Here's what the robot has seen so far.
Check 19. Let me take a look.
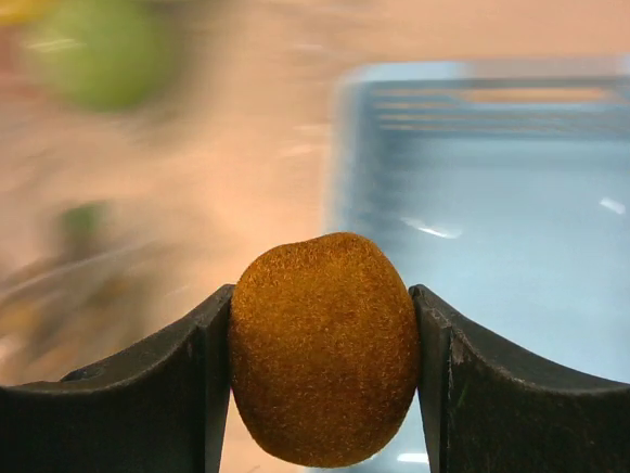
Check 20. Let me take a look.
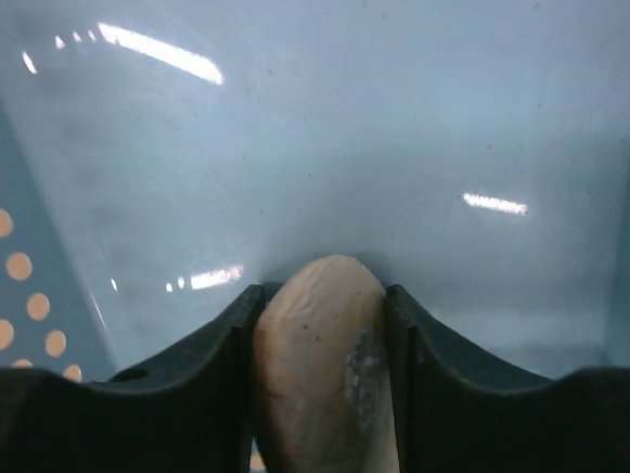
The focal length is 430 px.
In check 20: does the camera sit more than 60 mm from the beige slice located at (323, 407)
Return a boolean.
True

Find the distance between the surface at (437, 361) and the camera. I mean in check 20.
79 mm

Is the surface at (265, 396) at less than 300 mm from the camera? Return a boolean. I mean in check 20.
True

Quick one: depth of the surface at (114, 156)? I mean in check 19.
395 mm

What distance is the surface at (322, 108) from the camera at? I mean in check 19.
343 mm

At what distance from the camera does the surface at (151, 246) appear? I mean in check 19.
370 mm

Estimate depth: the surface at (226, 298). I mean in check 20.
157 mm

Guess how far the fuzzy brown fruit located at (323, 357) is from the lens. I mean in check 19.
109 mm

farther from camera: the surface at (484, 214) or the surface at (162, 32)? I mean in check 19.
The surface at (162, 32)

